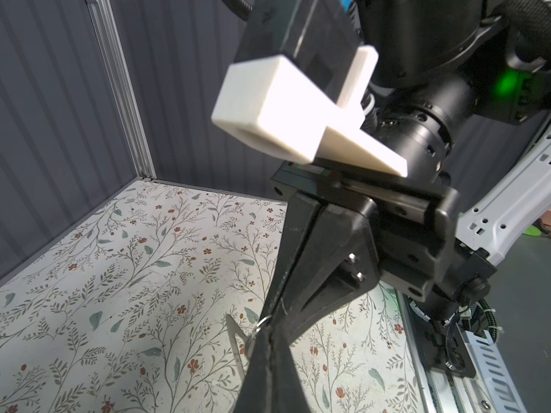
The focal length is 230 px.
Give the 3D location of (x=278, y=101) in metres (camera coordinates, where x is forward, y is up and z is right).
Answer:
(0.064, 0.027, 0.001)

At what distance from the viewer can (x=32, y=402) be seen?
28.8cm

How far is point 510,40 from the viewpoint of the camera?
13.5 cm

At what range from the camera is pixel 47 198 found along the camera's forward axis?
50.1 centimetres

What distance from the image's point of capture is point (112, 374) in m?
0.317

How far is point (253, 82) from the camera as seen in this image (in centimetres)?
6.7

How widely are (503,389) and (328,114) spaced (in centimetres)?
47.7

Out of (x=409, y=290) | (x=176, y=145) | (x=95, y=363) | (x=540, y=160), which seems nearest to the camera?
(x=409, y=290)

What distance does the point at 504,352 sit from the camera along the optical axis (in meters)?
0.375

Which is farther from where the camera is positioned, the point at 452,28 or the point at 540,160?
the point at 540,160

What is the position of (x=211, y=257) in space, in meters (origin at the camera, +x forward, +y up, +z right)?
(0.489, -0.099, -0.135)

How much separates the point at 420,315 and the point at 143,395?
43.4 cm

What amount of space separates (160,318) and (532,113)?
1.566ft

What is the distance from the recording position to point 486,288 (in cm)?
31.9

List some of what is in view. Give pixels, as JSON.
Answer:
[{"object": "small ring", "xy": [262, 320]}]

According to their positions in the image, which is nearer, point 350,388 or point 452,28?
point 452,28

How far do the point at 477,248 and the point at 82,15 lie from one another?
0.862 m

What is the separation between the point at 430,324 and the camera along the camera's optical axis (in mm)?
393
